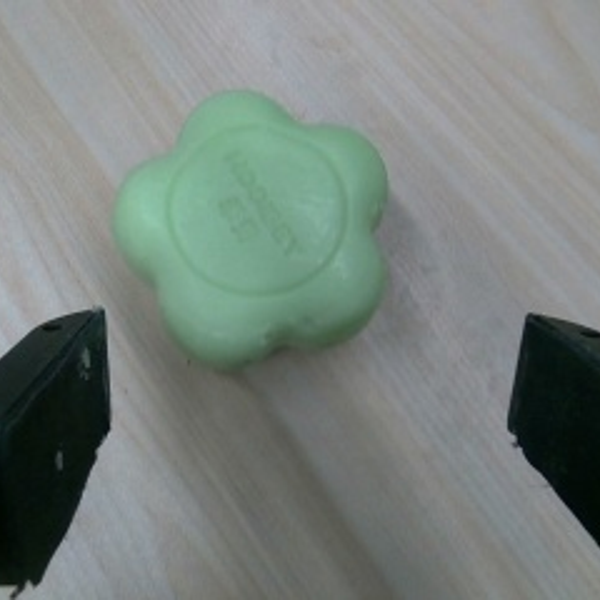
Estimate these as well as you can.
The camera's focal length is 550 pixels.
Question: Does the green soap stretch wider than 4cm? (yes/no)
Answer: yes

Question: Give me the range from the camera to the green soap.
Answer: 11.8cm

